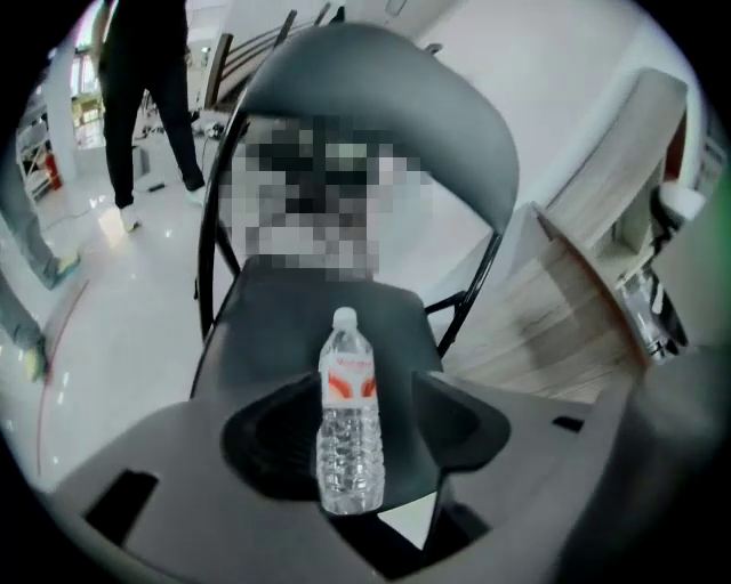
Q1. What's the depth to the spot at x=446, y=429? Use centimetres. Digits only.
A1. 6.3

